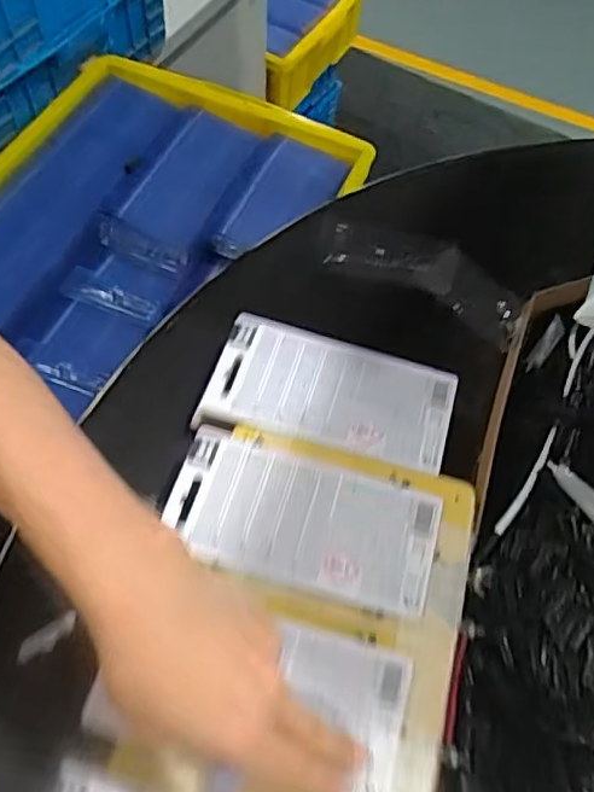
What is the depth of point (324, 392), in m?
0.466
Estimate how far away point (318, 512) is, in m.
0.416
